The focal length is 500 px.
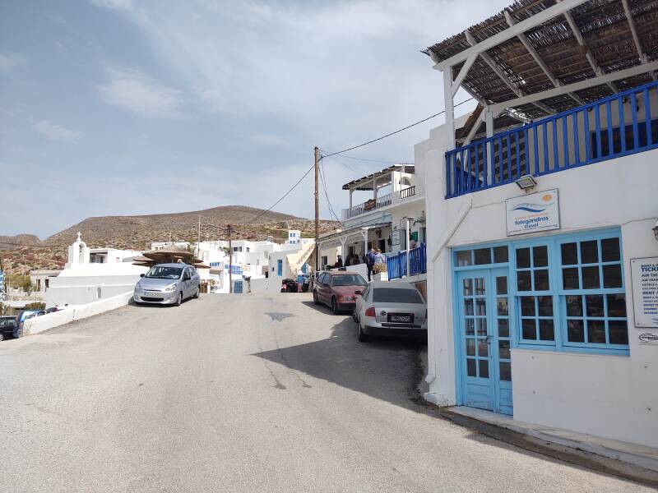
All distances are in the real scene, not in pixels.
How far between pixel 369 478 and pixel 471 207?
4.98 meters

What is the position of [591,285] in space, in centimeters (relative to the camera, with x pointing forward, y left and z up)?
(678, -359, -53)

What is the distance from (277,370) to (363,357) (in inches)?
95.3

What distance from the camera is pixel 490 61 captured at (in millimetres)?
9969

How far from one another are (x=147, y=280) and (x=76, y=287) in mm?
13130

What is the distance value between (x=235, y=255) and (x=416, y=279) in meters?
53.3

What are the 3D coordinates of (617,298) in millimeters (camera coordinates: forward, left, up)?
(6539, -3799, -688)

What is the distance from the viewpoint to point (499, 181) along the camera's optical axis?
8188 millimetres

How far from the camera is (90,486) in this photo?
467 centimetres

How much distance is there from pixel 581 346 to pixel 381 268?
1471 centimetres

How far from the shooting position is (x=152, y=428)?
6.45m

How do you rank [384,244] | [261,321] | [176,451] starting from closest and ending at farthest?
[176,451] → [261,321] → [384,244]

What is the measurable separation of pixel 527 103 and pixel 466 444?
27.8 feet

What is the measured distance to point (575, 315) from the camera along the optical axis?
6953 mm

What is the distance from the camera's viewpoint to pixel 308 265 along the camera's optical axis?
49.5 metres

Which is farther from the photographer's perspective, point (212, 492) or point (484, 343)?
point (484, 343)

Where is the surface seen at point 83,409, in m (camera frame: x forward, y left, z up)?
(7.28, 3.60, -2.40)

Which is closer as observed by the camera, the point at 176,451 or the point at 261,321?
the point at 176,451

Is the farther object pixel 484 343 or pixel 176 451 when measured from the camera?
pixel 484 343

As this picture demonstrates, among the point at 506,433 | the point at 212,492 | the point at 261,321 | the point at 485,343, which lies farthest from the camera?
the point at 261,321

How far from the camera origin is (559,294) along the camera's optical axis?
7.10 m

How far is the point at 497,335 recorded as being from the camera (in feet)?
26.2

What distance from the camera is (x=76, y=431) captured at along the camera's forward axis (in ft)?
20.7
